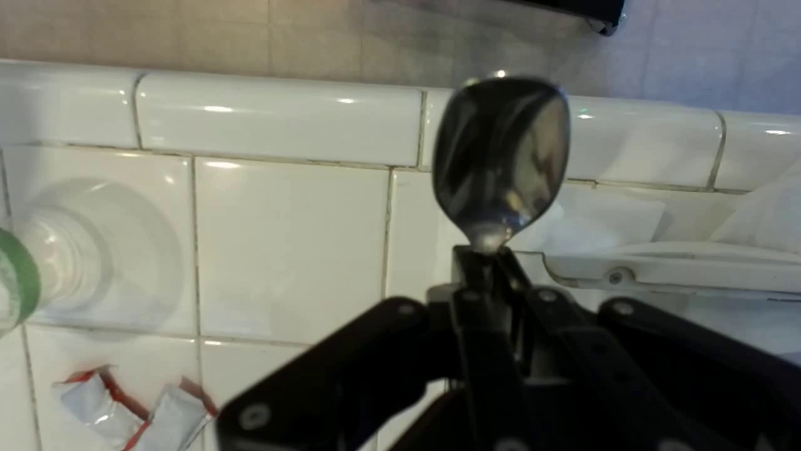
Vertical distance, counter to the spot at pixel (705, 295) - 0.8 inches
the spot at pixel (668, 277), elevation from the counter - 1.1 inches
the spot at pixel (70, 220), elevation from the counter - 0.0 inches
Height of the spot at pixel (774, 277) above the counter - 1.0 inches
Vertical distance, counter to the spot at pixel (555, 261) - 1.1 inches
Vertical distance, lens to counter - 9.9 inches
